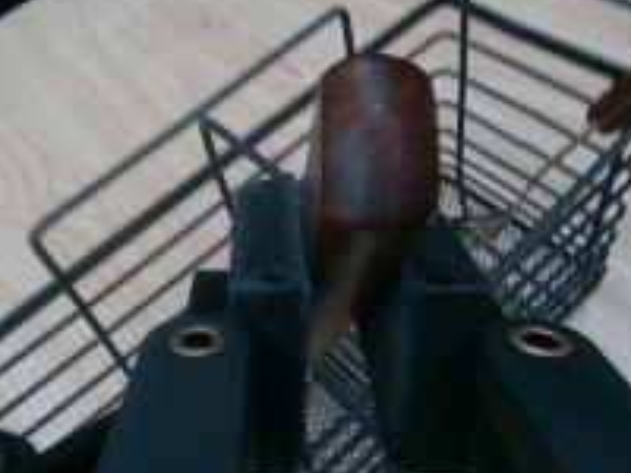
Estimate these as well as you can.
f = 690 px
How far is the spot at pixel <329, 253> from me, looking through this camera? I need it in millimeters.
I'd say 80 millimeters.
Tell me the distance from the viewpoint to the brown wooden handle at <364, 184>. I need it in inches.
Maybe 2.9 inches.
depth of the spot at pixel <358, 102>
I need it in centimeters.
Around 7.4 centimeters.
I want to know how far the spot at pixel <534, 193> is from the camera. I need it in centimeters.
It's roughly 33.3 centimeters from the lens.
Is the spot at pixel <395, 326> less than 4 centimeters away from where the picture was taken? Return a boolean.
false
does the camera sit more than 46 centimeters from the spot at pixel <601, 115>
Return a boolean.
false
